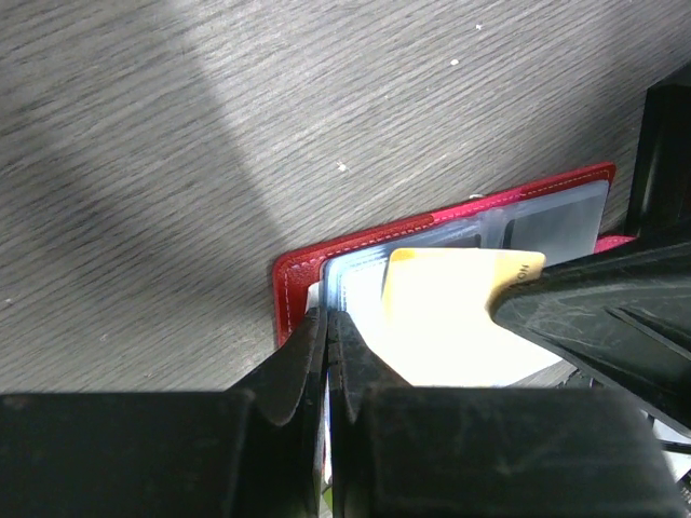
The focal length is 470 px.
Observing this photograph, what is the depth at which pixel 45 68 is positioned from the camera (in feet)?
0.281

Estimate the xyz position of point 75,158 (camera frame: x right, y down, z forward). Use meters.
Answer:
(-0.056, -0.021, 0.095)

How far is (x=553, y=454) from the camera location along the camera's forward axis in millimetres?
32

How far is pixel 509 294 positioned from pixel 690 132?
111 mm

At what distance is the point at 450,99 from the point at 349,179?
4.0 centimetres

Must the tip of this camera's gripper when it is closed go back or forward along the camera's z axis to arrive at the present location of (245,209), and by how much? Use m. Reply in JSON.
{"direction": "back", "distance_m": 0.027}

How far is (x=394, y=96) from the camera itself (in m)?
0.130

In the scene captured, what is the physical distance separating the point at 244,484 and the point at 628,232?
0.845 feet

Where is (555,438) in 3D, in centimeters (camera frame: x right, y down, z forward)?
(1.4, 1.2, 3.2)

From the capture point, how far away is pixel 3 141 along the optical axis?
87 millimetres

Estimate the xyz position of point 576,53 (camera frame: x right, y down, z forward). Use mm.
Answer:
(79, -71, 161)

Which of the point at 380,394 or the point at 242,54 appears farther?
the point at 242,54

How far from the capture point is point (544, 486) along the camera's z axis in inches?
1.19

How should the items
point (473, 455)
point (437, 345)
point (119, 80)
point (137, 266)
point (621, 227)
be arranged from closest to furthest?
point (473, 455) < point (119, 80) < point (137, 266) < point (437, 345) < point (621, 227)

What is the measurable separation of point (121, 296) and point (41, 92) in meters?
0.050

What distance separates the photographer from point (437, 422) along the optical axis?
33mm

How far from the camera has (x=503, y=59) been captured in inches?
5.71

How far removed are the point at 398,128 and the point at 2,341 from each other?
4.52 inches

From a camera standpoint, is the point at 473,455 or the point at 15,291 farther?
the point at 15,291

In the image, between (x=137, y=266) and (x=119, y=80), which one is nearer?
(x=119, y=80)

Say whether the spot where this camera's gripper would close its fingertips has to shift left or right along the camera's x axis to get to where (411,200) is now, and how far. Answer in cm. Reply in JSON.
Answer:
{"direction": "right", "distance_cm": 2.9}

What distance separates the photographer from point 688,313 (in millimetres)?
149

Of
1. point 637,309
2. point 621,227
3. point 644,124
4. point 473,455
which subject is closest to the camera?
point 473,455

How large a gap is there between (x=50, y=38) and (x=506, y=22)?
0.120 meters

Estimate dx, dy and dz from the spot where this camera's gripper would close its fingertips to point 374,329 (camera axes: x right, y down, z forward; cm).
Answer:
(1.7, 0.5, 1.0)

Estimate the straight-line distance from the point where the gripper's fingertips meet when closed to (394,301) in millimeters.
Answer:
25

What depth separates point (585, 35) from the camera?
0.523 feet
